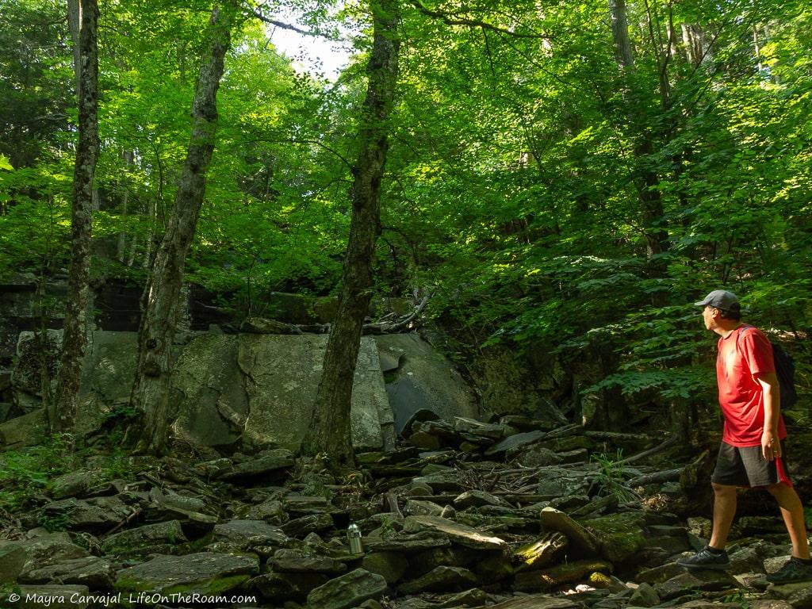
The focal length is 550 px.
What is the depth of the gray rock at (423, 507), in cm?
519.1
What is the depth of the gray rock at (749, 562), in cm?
377.6
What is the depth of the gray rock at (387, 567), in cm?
405.1
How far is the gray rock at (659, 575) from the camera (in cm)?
392.2
